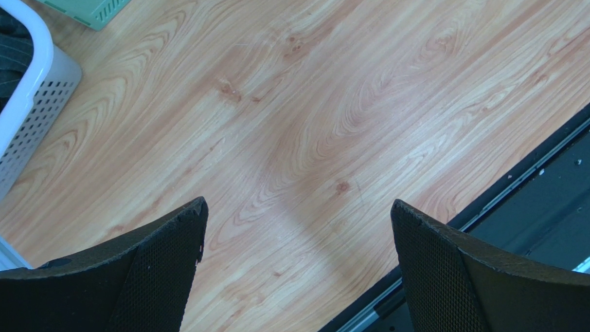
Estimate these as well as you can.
- measured depth of the white basket at x=36, y=72: 26 cm
- camera-to-point x=416, y=44 distance: 35 cm
- depth reading for point x=242, y=65: 36 cm
